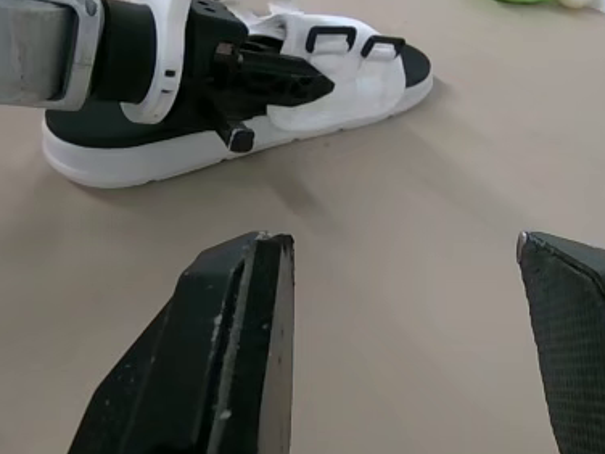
Quick one: depth of the sandal at (118,152), in meters? No need to be exact. Answer in a sentence.
Answer: The z-distance from the camera to the sandal at (118,152) is 0.33 m.
depth from camera for the spot at (205,348)
Use meters. No need to be exact. Answer in a sentence.
Answer: The spot at (205,348) appears at a camera distance of 0.07 m.
What is the depth value of the spot at (337,261), in meters? No need to be exact. Answer in a sentence.
Answer: Seen from the camera, the spot at (337,261) lies at a depth of 0.31 m.
Nearer to camera: the spot at (531,118), or the spot at (139,176)? Answer in a sentence.
Answer: Of the spot at (531,118) and the spot at (139,176), the shallower in depth is the spot at (139,176).
From the camera, how far is the spot at (448,121), in meters? No need to be exact. Answer in a sentence.
Answer: The range from the camera to the spot at (448,121) is 0.43 m.
which of the spot at (596,47) and the spot at (153,190) does the camera see from farther away
Answer in a sentence.
Answer: Of the two, the spot at (596,47) and the spot at (153,190), the farther is the spot at (596,47).
